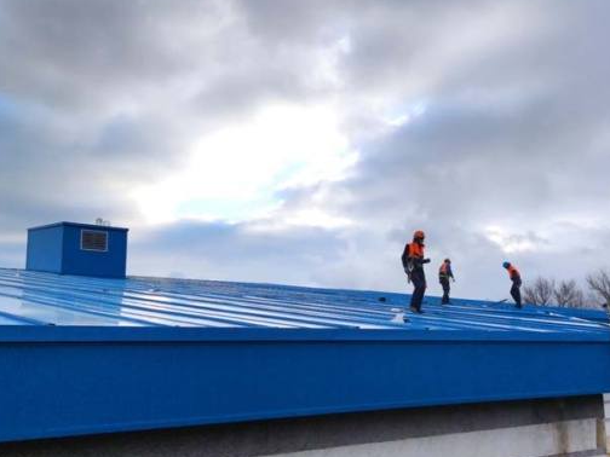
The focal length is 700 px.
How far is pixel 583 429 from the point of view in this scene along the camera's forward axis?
8.05 meters

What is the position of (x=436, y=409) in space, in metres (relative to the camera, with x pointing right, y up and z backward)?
(1.30, -1.80, -6.84)

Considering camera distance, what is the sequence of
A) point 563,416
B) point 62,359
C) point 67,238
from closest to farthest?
point 62,359 → point 563,416 → point 67,238

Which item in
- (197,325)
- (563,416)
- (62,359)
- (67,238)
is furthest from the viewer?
(67,238)

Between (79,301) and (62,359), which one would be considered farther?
(79,301)

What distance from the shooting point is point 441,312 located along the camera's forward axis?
1177cm

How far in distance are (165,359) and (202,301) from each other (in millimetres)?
4948

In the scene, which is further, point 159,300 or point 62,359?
point 159,300

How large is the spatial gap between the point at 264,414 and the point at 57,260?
12828 mm

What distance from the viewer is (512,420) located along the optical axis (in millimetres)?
7440

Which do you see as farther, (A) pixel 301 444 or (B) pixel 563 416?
(B) pixel 563 416

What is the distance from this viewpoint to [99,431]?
4.44 meters

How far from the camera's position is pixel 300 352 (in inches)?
212

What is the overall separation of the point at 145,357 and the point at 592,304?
6879 centimetres

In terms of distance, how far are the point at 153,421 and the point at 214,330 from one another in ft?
2.44

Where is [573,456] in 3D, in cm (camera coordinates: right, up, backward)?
(311, -265, -790)

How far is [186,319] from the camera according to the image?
6015 millimetres

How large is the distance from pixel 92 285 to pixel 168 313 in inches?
242

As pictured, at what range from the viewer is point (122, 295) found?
976cm

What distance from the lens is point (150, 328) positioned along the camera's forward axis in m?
4.75

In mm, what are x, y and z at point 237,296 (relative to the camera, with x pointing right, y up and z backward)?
(-1145, -1175, -12048)

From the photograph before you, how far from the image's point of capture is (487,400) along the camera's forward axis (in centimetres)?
648

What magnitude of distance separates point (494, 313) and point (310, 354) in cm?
821
